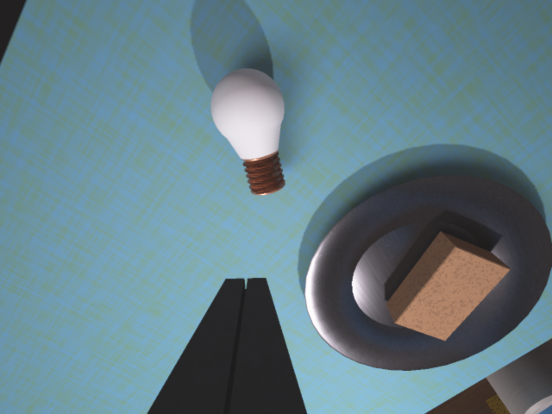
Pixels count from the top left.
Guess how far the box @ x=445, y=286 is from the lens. around 23.6 cm
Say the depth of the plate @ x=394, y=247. around 25.2 cm
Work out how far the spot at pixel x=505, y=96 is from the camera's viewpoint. around 20.6 cm
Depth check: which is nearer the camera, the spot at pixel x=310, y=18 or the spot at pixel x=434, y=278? the spot at pixel x=310, y=18
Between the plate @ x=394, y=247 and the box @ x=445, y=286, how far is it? around 4.7 cm
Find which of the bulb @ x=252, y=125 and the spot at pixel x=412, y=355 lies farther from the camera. the spot at pixel x=412, y=355
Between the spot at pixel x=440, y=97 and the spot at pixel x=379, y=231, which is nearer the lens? the spot at pixel x=440, y=97
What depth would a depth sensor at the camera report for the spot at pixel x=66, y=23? around 19.0 cm
